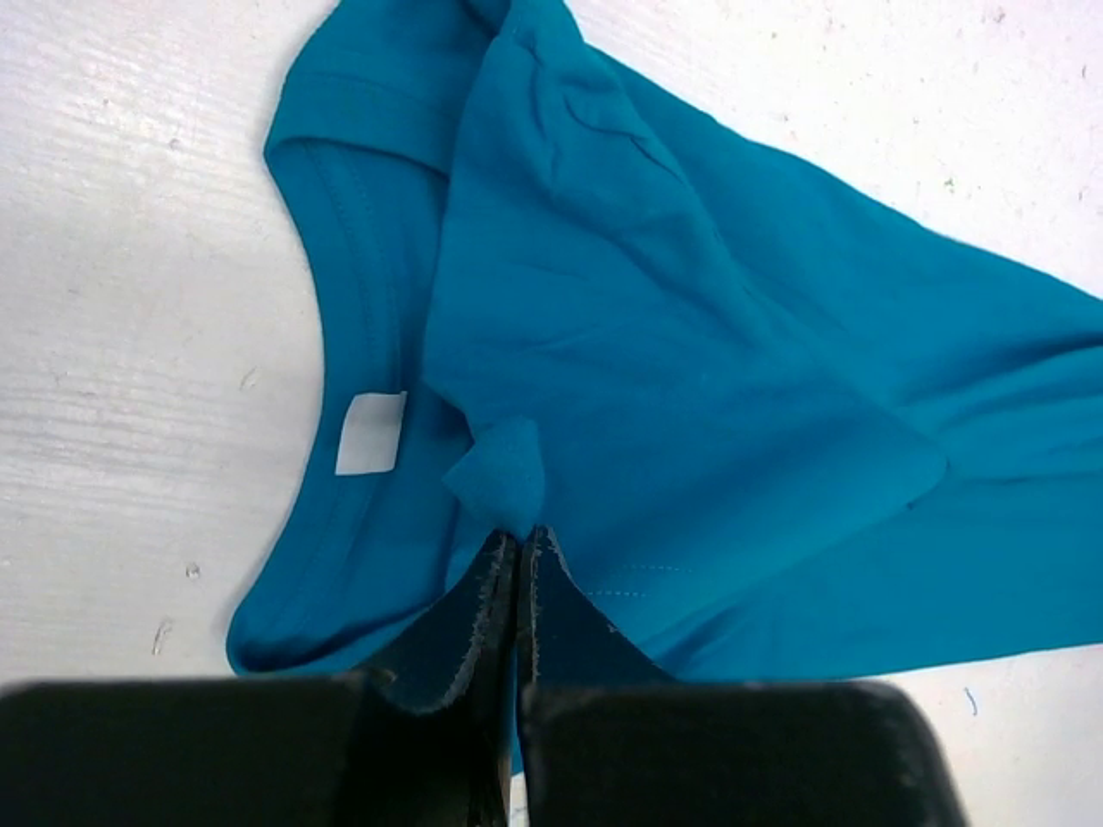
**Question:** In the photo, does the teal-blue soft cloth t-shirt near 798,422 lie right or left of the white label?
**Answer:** right

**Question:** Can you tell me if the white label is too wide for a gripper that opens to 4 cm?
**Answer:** No.

